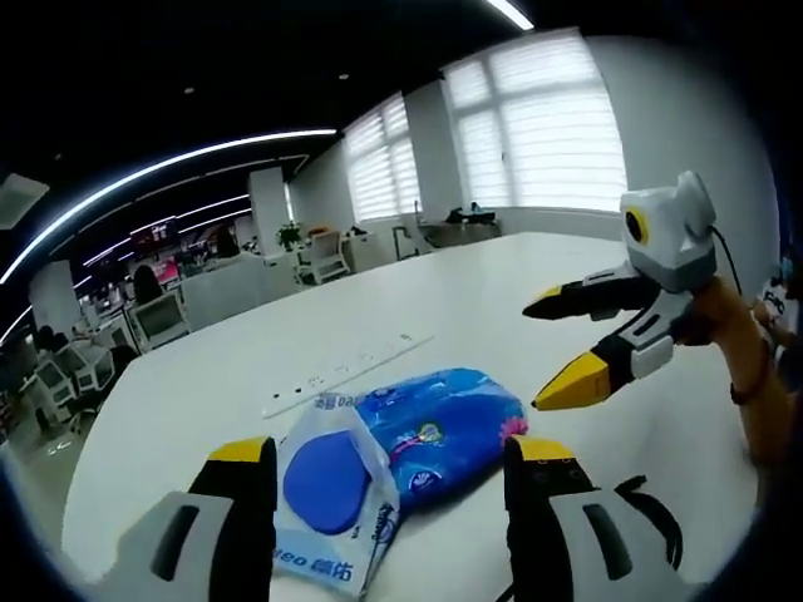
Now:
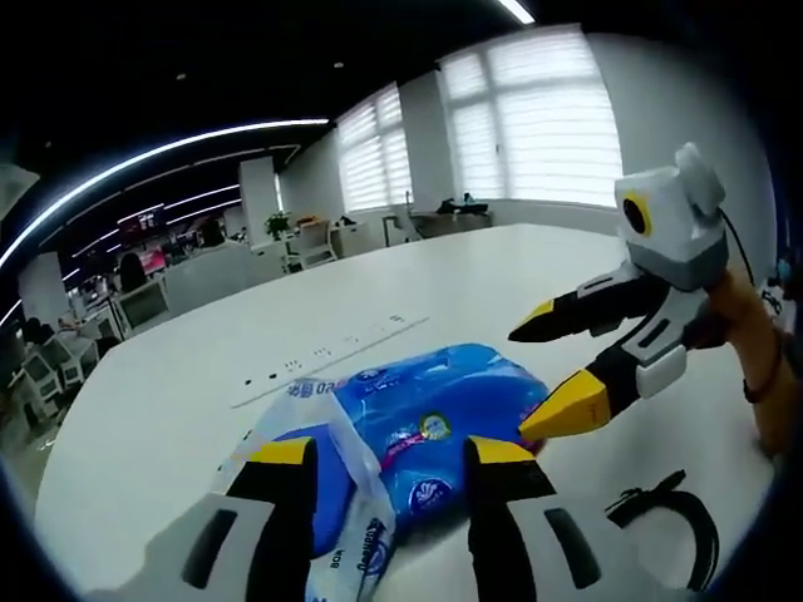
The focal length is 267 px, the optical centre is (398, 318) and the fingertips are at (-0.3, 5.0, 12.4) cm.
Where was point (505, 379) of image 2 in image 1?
[487, 397]
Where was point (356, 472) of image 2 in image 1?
[372, 467]
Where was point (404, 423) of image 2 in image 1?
[407, 429]
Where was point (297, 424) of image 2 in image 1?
[324, 431]
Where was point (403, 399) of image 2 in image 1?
[406, 412]
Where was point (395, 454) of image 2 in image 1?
[399, 452]
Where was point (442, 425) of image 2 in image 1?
[435, 431]
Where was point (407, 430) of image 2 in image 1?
[408, 435]
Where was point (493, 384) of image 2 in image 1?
[478, 401]
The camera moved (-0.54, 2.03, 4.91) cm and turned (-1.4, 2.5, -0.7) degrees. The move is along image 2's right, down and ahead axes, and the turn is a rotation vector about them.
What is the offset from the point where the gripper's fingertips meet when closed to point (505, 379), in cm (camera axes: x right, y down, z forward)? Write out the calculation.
Same point in image 1: (487, 397)
Lens distortion: small
With the camera's turn undone = (487, 397) rotated by (1.4, -2.5, 0.7) degrees = (473, 390)
Parallax in x = 473 - 505 = -32 px
Pixels from centre = 473 - 398 = 75 px
Depth = (focal length * move right - pixels from centre * move ahead) / parallax = (267 * (-0.54) - 75 * 4.91) / (-32) = (-144.18 - 368.25) / (-32) = -512.43 / (-32) = 16.0 cm
Right of the camera ~ 6.9 cm
Down from the camera ~ 4.0 cm
From the fingertips = (right, down, depth) - fingertips = (6.9, 4.0, 16.0) - (-0.3, 5.0, 12.4) = (7.2, -1.0, 3.6) cm
Would closing now pinch that exact spot? no
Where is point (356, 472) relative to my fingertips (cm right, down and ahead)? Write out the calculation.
Same point in image 1: (372, 467)
Lens distortion: too large to triangulate
Estimated depth ~ 13.4 cm
Right of the camera ~ -2.4 cm
Down from the camera ~ 8.9 cm
From the fingertips = (right, down, depth) - fingertips = (-2.4, 8.9, 13.4) - (-0.3, 5.0, 12.4) = (-2.1, 3.9, 1.0) cm
Would closing now pinch that exact spot? no
